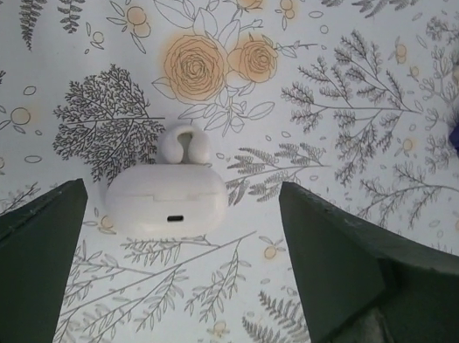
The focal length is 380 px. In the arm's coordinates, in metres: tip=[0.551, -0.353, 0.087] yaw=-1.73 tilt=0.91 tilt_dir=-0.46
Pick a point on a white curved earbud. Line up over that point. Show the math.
White curved earbud: at (183, 145)
Going straight down, the gripper lands at: (148, 177)
Offset right in the picture ≈ 0.024 m
Offset up in the picture ≈ 0.016 m
Picture right, in the arm's axes = (cos(yaw), sin(yaw)) = (cos(-1.73), sin(-1.73)) = (-0.159, -0.987)
Picture up, in the arm's axes = (-sin(yaw), cos(yaw)) = (0.987, -0.159)
Move = offset right · picture right + offset up · picture up = 0.024 · (-0.159, -0.987) + 0.016 · (0.987, -0.159) = (0.012, -0.026) m
New position = tip + move = (0.551, -0.353) + (0.012, -0.026) = (0.563, -0.379) m
Distance to move = √(0.012² + (-0.026)²) = 0.029 m
Lined up already (within 0.02 m)? 0.029 ≥ 0.02, so no
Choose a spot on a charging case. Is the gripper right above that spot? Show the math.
Charging case: at (168, 202)
Going straight down, the gripper lands at: (148, 177)
Offset right in the picture ≈ 0.009 m
Offset up in the picture ≈ -0.013 m
Picture right, in the arm's axes = (cos(yaw), sin(yaw)) = (cos(-1.73), sin(-1.73)) = (-0.159, -0.987)
Picture up, in the arm's axes = (-sin(yaw), cos(yaw)) = (0.987, -0.159)
Move = offset right · picture right + offset up · picture up = 0.009 · (-0.159, -0.987) + (-0.013) · (0.987, -0.159) = (-0.014, -0.007) m
New position = tip + move = (0.551, -0.353) + (-0.014, -0.007) = (0.537, -0.360) m
Distance to move = √((-0.014)² + (-0.007)²) = 0.016 m
Lined up (within 0.02 m)? 0.016 < 0.02, so yes
